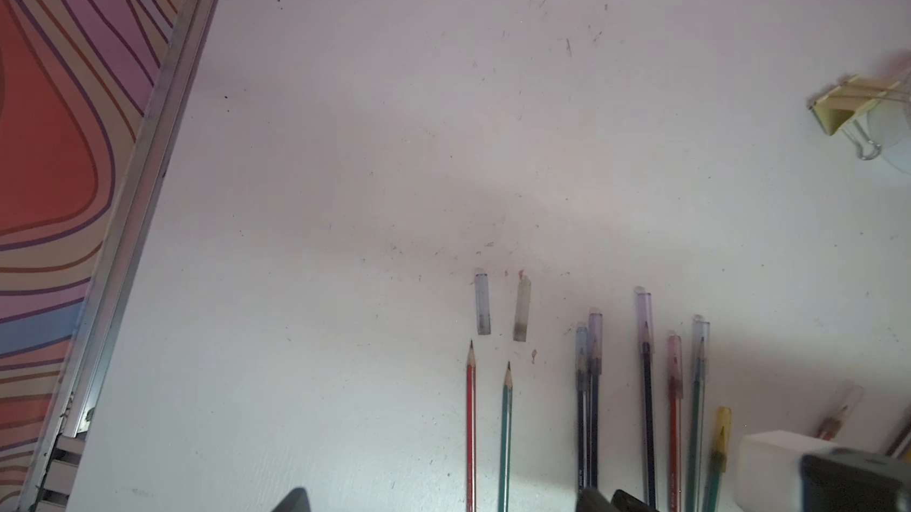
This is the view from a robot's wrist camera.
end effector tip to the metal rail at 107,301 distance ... 36.1 centimeters
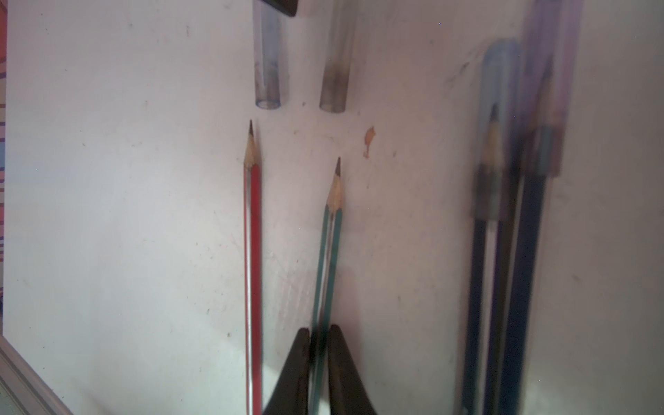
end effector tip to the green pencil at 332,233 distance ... 4.1 centimeters
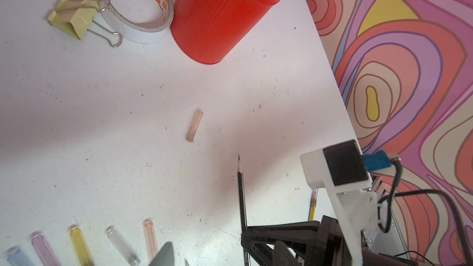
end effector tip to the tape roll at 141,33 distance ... 26.4 centimeters
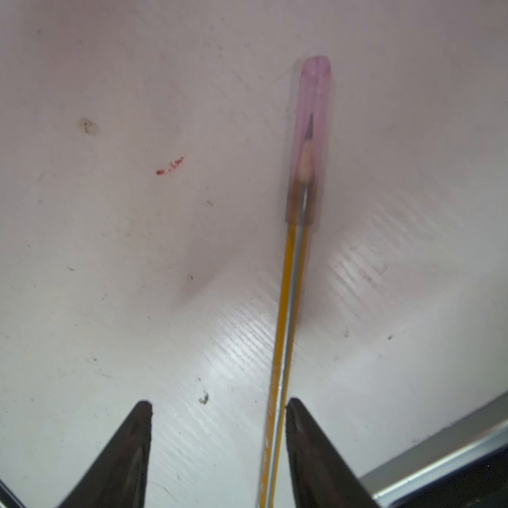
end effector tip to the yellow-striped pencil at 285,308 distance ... 4.6 centimeters
